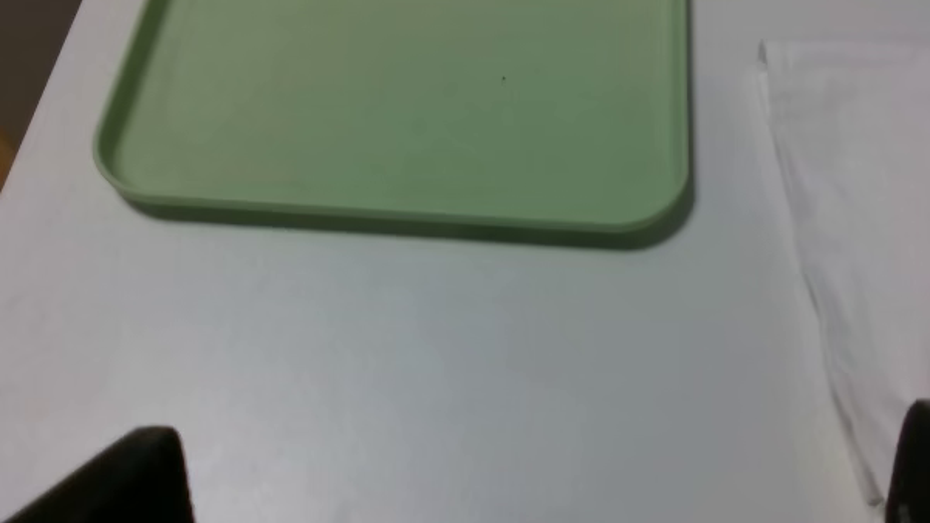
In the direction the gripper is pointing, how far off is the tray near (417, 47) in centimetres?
~30.6 cm.
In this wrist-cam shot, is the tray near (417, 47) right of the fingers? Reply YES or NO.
NO.
